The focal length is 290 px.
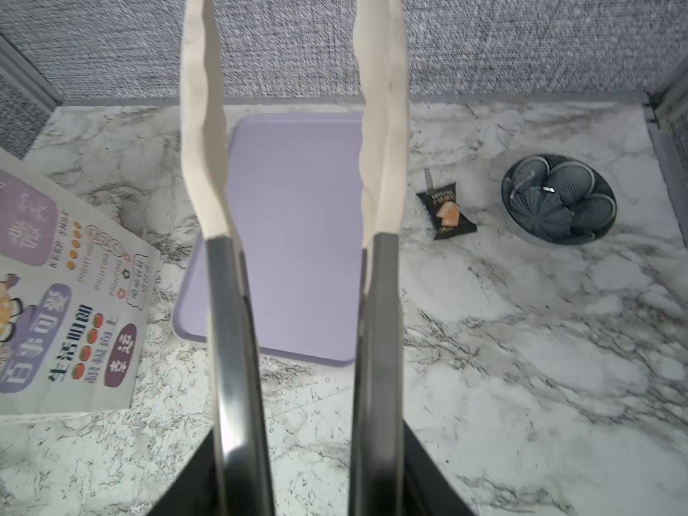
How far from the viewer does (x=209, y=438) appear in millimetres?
70

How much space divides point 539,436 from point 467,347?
0.323 feet

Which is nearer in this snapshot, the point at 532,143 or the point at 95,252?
the point at 95,252

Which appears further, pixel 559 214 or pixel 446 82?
pixel 446 82

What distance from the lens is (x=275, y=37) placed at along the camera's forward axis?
47.2 cm

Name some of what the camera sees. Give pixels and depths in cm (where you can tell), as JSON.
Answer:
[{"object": "dark dish", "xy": [547, 234]}, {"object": "small dark wrapped snack", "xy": [444, 210], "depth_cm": 39.8}]

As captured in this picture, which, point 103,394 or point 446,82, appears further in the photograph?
point 446,82

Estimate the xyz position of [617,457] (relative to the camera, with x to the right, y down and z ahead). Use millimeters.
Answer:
(262, 181, 320)

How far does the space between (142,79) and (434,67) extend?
0.59 meters

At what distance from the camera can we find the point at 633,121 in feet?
1.50

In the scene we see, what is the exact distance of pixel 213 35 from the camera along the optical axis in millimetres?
88

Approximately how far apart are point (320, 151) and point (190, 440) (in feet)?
1.39

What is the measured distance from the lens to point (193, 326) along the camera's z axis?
0.38 m

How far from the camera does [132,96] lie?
1.973 ft

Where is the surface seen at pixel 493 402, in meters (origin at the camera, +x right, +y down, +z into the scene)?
(0.160, 0.147, 0.341)

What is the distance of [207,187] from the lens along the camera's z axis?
0.247ft

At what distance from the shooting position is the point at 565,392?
34.1cm

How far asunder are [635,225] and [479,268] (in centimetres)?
19.4
